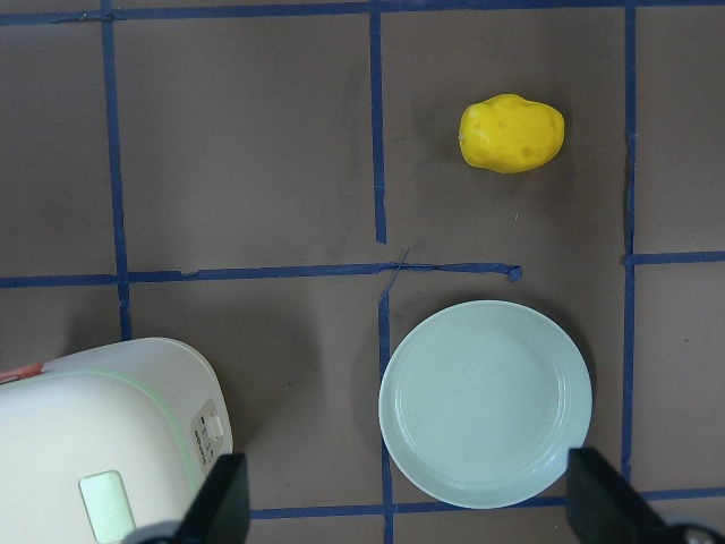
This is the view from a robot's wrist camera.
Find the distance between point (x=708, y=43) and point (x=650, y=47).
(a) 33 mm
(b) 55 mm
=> b
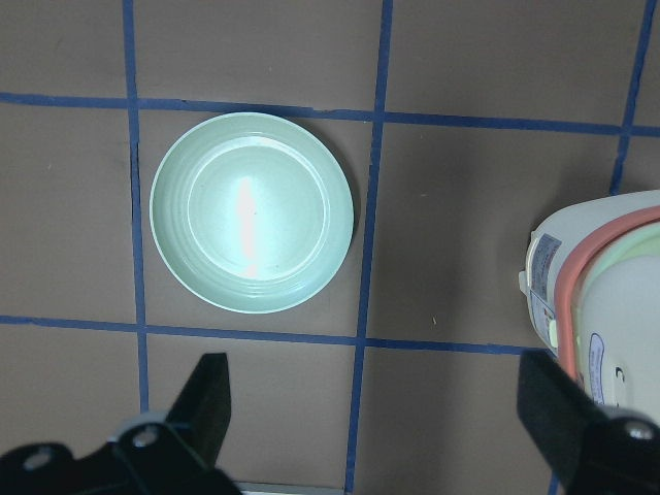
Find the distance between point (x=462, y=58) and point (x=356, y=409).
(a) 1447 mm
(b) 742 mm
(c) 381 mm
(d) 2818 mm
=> c
